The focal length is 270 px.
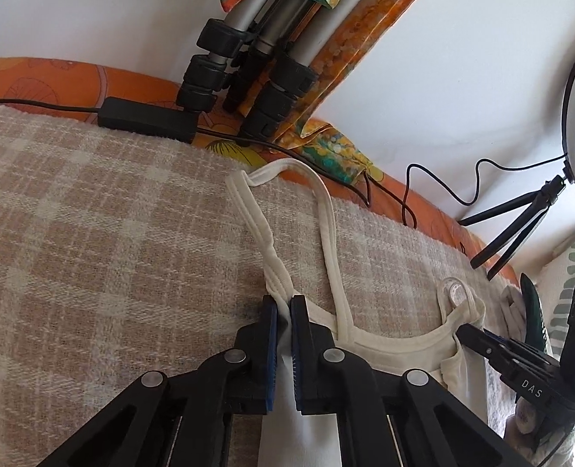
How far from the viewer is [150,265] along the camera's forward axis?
0.352 ft

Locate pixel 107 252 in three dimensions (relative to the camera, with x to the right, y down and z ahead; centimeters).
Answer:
(-7.9, 0.9, 9.9)

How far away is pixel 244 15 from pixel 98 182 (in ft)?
0.40

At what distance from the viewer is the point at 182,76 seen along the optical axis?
19.2 cm

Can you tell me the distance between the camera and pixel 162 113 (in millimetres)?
151

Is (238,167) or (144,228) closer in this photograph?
(144,228)

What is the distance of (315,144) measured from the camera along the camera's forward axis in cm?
22.1

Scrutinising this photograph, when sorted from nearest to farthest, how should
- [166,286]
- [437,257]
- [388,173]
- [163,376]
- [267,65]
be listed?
[163,376] → [166,286] → [267,65] → [437,257] → [388,173]

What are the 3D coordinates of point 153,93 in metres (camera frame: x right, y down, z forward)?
(-0.107, -0.112, 0.174)

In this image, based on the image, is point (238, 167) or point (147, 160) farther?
point (238, 167)

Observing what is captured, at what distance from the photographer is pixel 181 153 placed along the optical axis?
0.15 metres

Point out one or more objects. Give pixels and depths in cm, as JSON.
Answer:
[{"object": "black power brick", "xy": [145, 118], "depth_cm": 14.2}, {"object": "grey tripod", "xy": [254, 53], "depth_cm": 14.5}]

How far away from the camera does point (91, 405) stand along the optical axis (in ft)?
0.21

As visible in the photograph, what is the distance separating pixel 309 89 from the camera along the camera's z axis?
0.512 feet

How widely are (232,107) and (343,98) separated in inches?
3.99

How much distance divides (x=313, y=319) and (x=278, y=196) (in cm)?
8.1

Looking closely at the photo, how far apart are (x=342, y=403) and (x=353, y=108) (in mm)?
240

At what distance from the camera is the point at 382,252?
0.20 m
